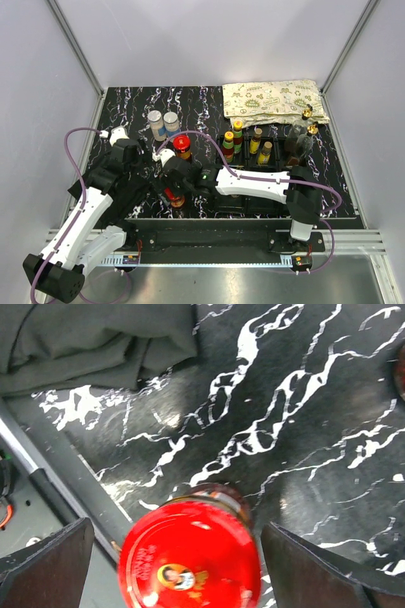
fingertip-to-red-lidded jar @ 190,568 lateral offset:
right by 0.7 centimeters
